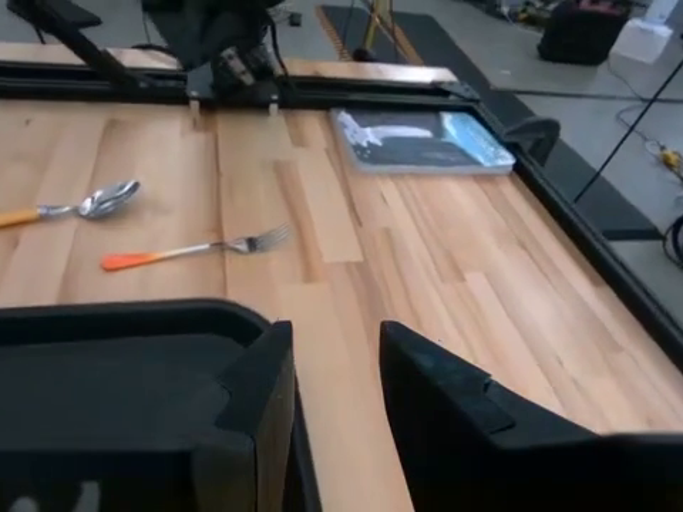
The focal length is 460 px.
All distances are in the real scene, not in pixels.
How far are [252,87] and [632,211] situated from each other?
2.268 meters

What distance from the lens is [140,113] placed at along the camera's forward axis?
0.585 metres

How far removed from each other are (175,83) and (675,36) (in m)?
5.443

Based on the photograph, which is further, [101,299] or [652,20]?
[652,20]

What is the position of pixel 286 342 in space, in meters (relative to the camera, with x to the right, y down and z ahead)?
(-0.011, 0.017, 0.092)

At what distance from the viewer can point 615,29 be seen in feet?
11.843

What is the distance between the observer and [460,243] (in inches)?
20.01

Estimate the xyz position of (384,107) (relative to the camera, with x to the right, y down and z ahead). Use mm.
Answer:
(63, -221, 694)

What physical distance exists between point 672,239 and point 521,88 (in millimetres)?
1552

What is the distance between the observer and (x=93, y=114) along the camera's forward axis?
56.3 centimetres

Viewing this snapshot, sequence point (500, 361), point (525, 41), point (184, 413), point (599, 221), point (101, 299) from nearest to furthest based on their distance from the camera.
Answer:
point (184, 413)
point (101, 299)
point (500, 361)
point (599, 221)
point (525, 41)

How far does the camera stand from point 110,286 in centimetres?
37.6

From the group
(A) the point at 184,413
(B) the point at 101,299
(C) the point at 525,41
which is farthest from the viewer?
(C) the point at 525,41

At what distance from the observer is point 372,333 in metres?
0.397

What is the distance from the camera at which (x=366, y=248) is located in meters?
0.474

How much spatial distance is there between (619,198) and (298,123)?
7.454ft

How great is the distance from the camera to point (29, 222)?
41.1cm

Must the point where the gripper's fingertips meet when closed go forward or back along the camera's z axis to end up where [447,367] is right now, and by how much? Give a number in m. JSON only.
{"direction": "back", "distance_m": 0.029}

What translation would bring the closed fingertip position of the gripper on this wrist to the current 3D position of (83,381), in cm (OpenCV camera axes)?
(-18.4, 7.0, 20.1)

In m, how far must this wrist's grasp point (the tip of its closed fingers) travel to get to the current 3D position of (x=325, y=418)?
0.245

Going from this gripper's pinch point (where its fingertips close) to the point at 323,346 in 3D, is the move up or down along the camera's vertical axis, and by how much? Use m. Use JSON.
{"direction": "down", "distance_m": 0.055}

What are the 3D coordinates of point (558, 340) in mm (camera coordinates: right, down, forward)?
(196, 77, 436)

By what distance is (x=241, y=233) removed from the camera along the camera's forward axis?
45.5cm

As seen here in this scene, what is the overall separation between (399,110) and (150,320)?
500mm

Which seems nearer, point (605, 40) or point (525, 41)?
point (605, 40)

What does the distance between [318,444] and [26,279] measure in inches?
10.91

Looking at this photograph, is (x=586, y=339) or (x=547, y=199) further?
(x=547, y=199)
